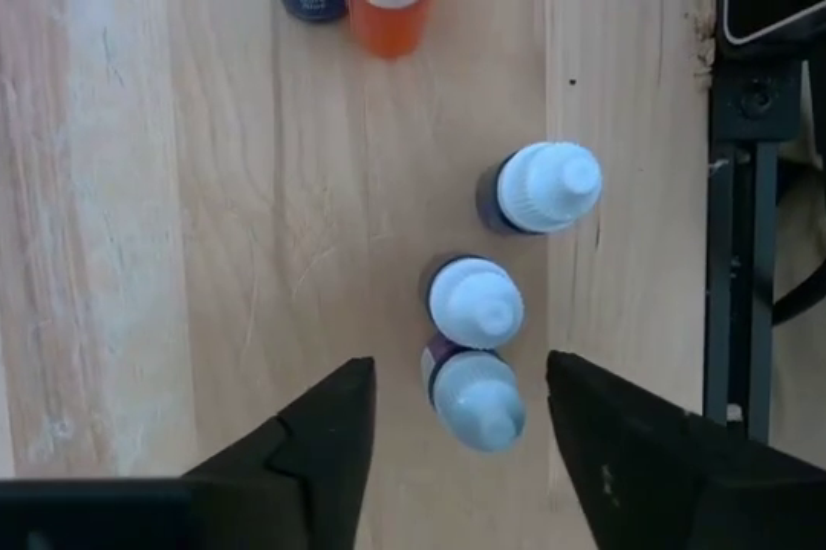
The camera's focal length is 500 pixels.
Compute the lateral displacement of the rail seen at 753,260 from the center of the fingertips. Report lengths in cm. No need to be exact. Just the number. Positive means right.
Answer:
8
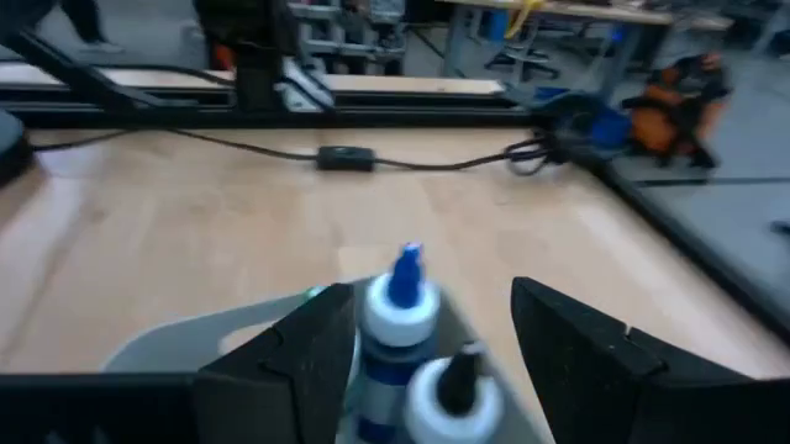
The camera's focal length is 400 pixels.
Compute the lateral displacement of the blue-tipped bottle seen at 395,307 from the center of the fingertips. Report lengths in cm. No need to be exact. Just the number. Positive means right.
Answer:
-1
